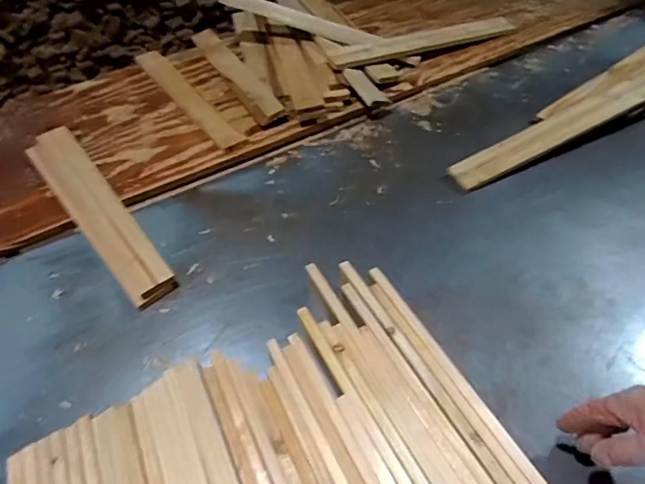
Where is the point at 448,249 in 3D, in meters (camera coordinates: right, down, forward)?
(0.202, 0.012, 0.743)

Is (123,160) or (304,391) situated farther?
(123,160)

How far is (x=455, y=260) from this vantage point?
0.726 metres

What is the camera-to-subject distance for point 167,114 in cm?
103.9

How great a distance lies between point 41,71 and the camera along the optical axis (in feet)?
6.212

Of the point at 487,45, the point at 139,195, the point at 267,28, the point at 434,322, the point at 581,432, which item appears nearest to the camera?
the point at 581,432

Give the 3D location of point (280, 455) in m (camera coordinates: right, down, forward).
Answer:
(-0.047, 0.239, 0.517)

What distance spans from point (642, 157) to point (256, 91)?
0.760 meters

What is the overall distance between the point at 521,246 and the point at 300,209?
378mm

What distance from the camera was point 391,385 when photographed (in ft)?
1.824

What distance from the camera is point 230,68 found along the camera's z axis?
1.117 meters

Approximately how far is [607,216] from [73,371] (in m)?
0.859

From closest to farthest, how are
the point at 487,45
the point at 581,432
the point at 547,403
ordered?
the point at 581,432
the point at 547,403
the point at 487,45

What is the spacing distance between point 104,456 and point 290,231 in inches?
16.92

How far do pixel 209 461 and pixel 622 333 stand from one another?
56.2 centimetres

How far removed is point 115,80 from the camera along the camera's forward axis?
1146 mm

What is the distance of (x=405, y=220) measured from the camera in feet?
2.623

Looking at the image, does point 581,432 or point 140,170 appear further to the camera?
point 140,170

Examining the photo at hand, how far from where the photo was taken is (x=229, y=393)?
56.5cm

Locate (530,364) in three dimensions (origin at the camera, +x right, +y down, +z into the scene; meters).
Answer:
(0.280, 0.165, 0.620)

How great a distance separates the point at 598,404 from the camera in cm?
47.9

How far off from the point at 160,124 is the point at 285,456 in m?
0.779
